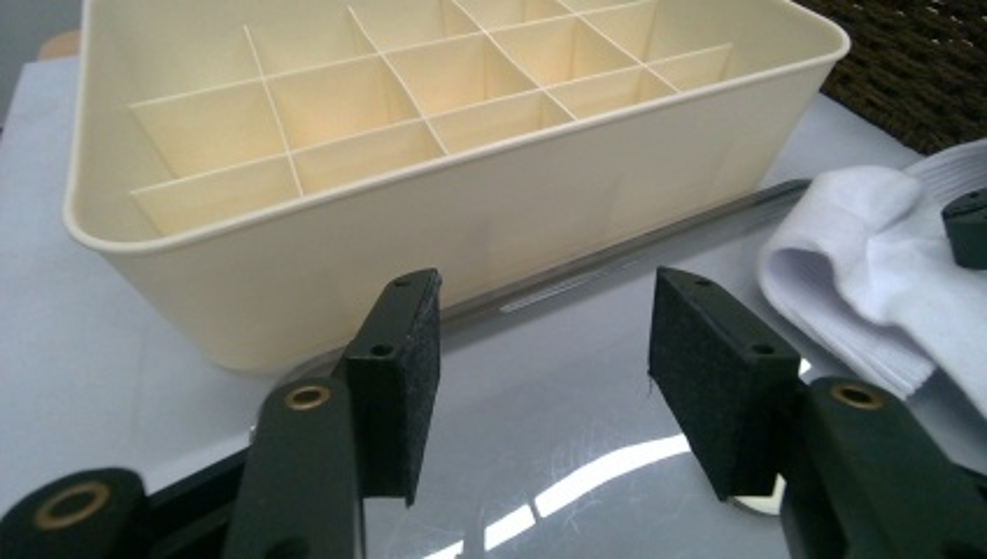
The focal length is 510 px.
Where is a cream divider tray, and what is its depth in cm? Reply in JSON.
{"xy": [331, 145], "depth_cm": 20.1}
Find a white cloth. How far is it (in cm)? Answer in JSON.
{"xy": [862, 278], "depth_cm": 19.2}
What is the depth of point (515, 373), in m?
0.19
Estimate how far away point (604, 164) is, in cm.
18.5
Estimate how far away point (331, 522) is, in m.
0.05
